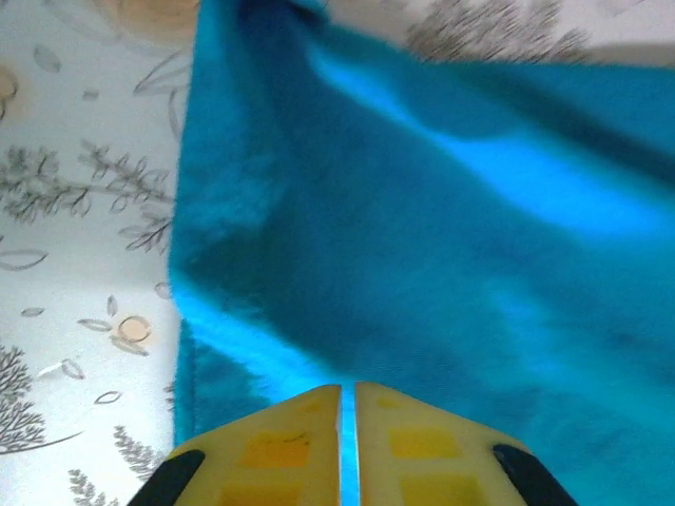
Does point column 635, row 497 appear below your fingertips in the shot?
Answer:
yes
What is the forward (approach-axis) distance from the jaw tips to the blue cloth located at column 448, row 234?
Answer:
~0.043 m
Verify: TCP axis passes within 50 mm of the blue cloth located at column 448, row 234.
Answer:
yes
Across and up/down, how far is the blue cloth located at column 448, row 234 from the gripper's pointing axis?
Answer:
right by 0.030 m / up by 0.024 m
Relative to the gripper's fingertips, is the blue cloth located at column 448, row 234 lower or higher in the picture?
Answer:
higher
